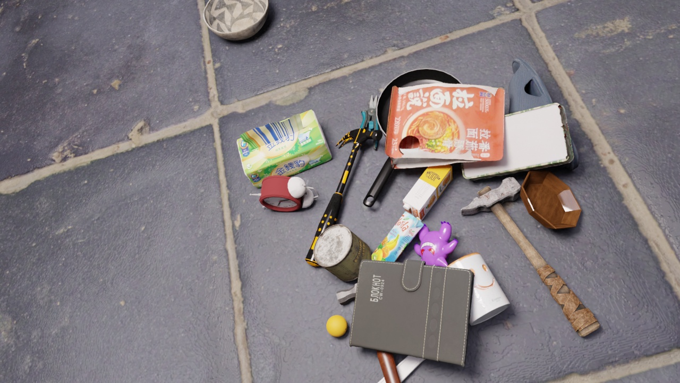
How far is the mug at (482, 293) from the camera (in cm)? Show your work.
Edges: (466, 254), (491, 318)
True size: about 12.3 cm
Size in the image = sqrt((491 - 466)^2 + (318 - 254)^2) = 69 px
Focal length: about 490 px
Distance from the camera = focal length * true size / size in the image = 490 * 12.3 / 69 = 87.3 cm
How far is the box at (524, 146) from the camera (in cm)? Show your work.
Edges: (462, 163), (572, 144)
True size: about 21.8 cm
Size in the image = sqrt((572 - 462)^2 + (163 - 144)^2) = 112 px
Distance from the camera = focal length * true size / size in the image = 490 * 21.8 / 112 = 95.4 cm
